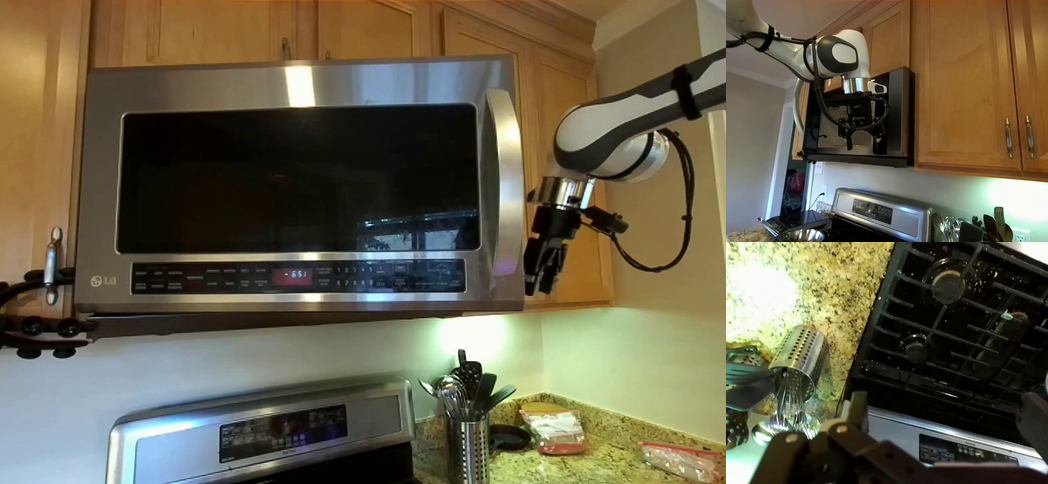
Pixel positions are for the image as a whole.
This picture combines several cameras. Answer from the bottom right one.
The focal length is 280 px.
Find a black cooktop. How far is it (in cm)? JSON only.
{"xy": [962, 329], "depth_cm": 74.1}
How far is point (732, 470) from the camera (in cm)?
68.9
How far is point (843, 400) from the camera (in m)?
0.852
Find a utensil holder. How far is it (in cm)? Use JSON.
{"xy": [803, 349], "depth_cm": 68.2}
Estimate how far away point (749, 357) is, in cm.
80.5
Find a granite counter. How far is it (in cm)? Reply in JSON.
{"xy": [837, 279], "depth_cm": 67.7}
